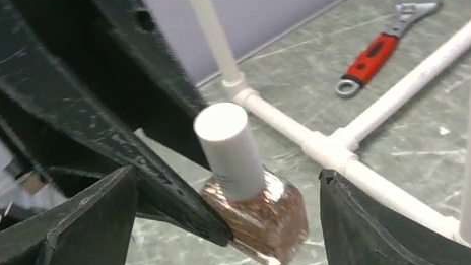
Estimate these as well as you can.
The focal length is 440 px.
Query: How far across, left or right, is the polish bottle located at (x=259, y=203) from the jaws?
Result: right: 12 millimetres
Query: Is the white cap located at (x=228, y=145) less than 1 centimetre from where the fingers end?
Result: no
